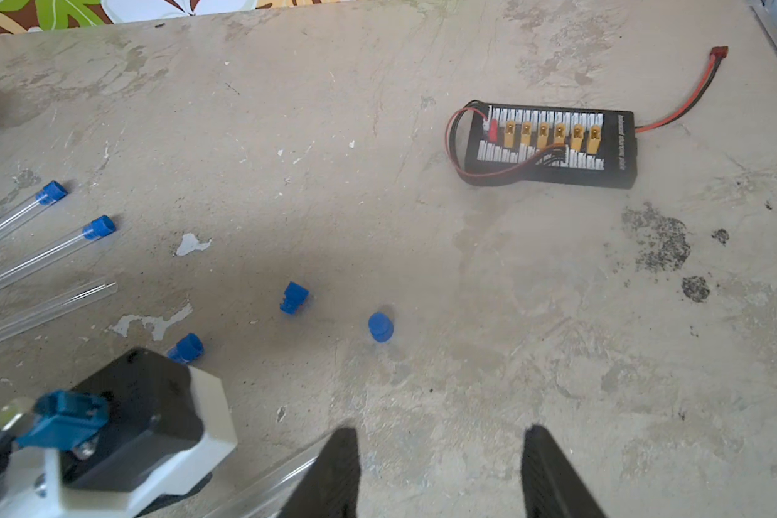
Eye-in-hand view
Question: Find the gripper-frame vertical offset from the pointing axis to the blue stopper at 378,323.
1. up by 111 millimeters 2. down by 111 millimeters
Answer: 2. down by 111 millimeters

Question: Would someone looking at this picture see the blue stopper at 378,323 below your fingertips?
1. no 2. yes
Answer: 1. no

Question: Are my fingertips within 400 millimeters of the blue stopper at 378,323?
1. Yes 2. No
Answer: 1. Yes

